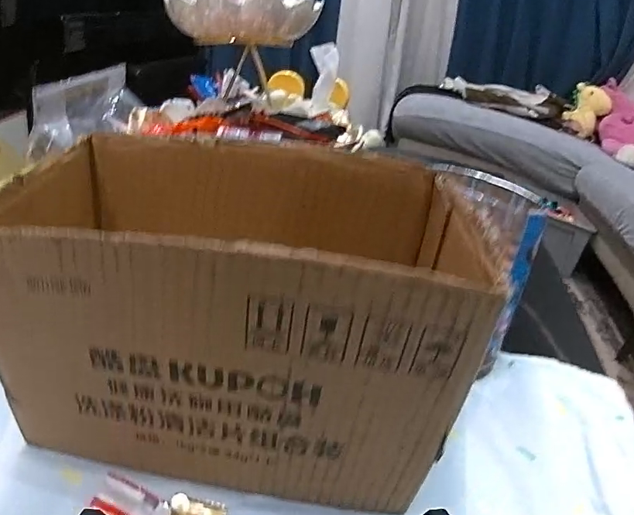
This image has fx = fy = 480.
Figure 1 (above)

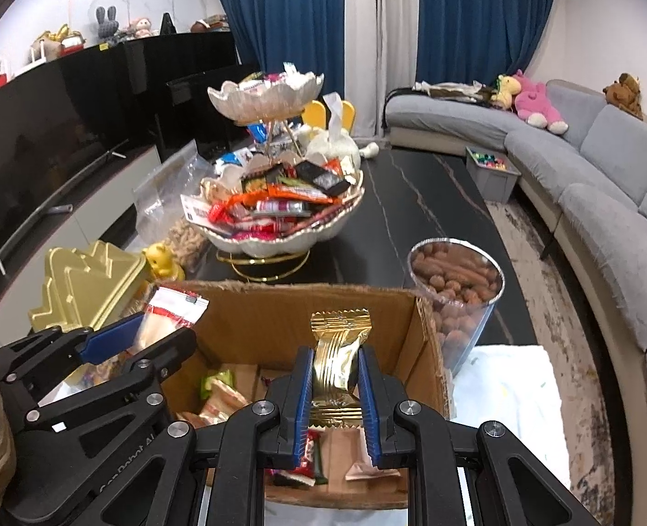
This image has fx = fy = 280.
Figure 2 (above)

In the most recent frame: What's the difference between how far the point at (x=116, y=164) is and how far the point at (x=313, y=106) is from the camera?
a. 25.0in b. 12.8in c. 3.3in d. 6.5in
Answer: d
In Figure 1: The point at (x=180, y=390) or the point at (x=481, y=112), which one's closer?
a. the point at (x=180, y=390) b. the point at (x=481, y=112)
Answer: a
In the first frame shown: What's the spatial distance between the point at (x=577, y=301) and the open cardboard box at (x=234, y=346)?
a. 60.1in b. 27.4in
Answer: a
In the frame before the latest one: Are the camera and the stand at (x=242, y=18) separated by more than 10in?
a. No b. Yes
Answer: b
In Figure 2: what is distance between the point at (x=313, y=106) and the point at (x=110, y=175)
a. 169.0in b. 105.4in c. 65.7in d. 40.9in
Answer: d
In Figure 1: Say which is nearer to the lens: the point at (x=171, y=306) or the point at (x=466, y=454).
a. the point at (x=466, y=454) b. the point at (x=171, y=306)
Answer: b
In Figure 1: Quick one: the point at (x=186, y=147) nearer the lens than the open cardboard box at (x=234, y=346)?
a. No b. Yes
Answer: a
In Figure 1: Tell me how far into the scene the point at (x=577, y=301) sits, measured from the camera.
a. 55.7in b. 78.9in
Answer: a
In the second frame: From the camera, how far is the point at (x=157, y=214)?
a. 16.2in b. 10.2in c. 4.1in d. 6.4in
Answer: a
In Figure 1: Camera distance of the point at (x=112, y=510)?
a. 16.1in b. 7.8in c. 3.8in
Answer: b
